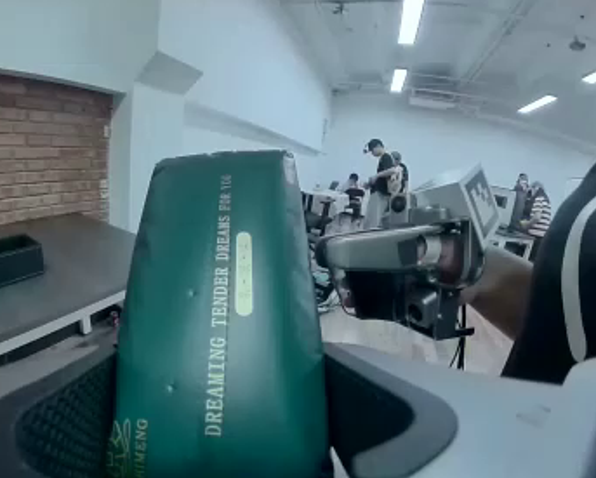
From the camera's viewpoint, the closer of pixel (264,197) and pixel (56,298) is pixel (264,197).
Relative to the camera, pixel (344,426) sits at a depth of 0.07 m.
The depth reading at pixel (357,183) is 5.33 m.
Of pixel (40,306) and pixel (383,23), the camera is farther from pixel (383,23).
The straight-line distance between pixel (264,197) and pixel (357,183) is 5.47 m.
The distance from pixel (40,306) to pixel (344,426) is 0.64 m.
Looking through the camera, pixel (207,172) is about 0.10 m away.
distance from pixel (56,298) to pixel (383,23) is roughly 4.28 m
